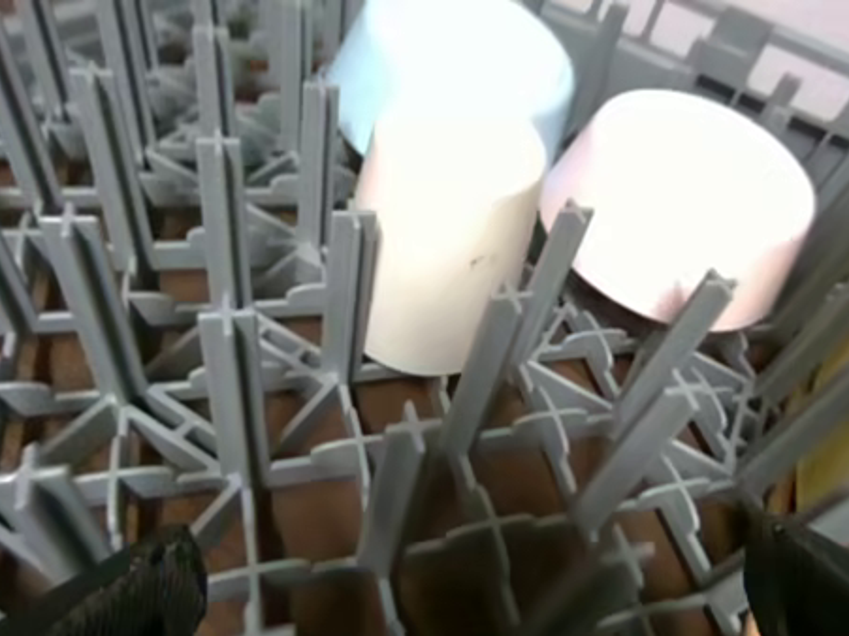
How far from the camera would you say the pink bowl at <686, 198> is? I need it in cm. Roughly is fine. 23 centimetres
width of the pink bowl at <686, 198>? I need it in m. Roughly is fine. 0.10 metres
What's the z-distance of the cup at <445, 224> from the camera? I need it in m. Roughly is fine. 0.19 metres
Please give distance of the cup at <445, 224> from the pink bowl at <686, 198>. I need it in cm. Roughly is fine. 10 centimetres
